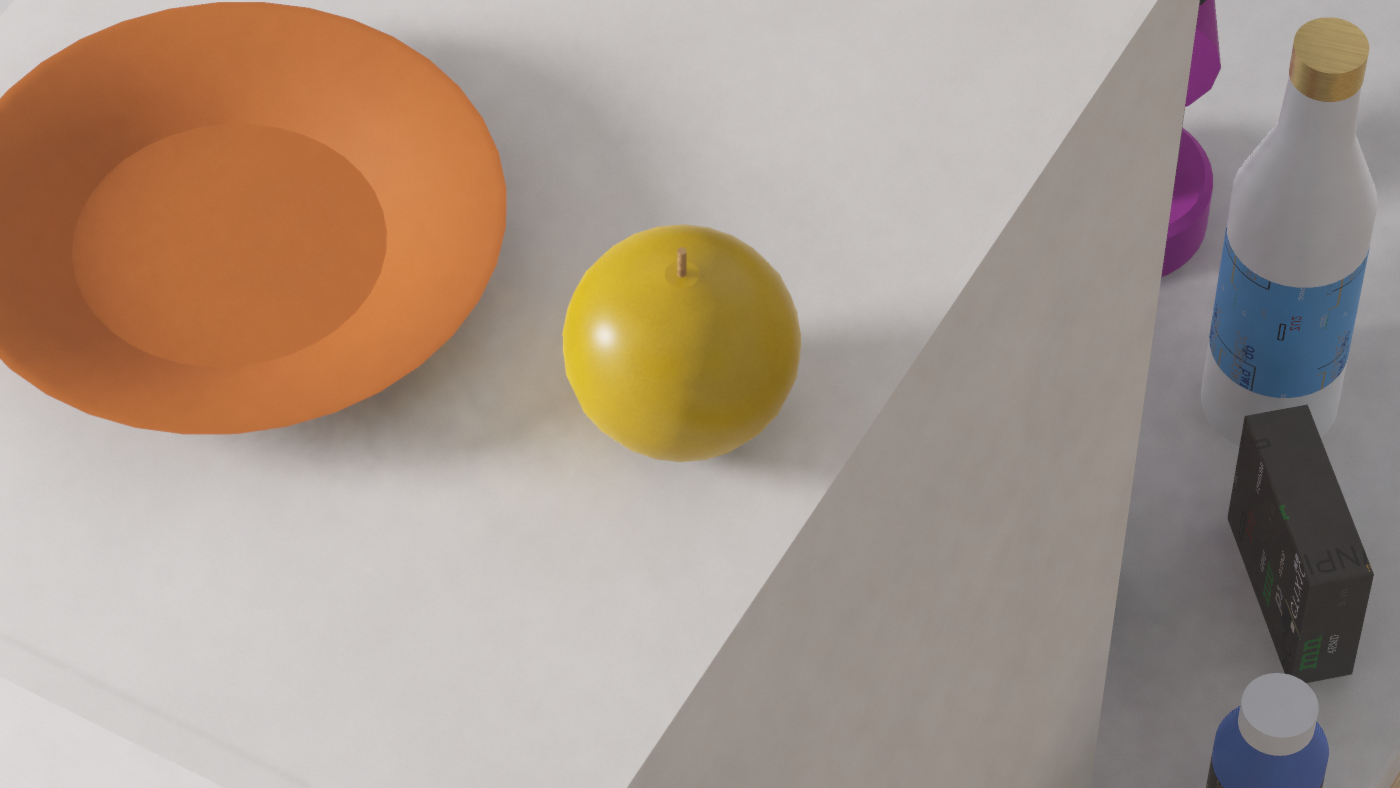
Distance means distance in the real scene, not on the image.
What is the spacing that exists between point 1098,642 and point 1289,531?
14.6cm

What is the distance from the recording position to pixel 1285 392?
6.187 feet

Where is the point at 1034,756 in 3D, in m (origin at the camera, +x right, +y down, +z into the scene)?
(0.126, 0.137, 1.673)

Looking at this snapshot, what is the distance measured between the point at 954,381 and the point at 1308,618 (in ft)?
1.67

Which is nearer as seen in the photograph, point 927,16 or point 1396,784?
point 927,16

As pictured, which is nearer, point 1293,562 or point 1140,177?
point 1140,177

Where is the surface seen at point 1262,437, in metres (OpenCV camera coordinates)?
(0.233, 0.018, 1.833)

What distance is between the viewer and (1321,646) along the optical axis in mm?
1827

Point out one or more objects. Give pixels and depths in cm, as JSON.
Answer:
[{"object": "bottle", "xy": [1295, 244], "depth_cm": 181.0}]

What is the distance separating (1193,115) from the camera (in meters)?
2.04

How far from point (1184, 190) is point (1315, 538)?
8.82 inches

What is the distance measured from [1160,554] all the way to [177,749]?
763 mm

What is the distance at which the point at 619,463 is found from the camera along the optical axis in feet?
4.15

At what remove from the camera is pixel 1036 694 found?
163.1 centimetres

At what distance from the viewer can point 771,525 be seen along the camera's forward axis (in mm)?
1252

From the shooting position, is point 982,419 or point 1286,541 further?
point 1286,541

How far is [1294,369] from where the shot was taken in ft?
6.14

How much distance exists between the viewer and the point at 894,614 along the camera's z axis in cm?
138.9
